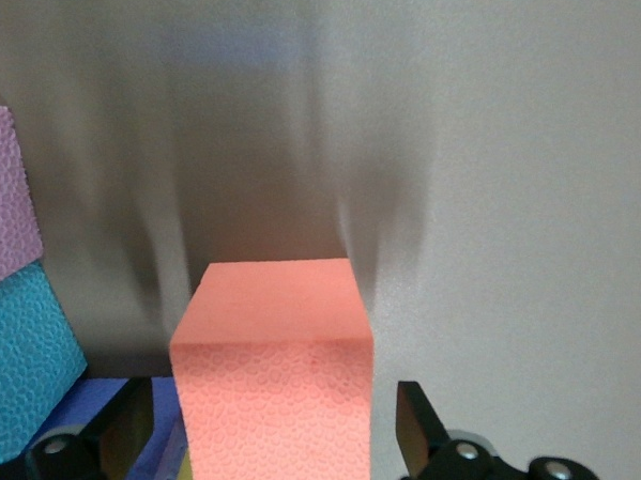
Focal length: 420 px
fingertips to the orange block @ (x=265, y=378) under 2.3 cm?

No.

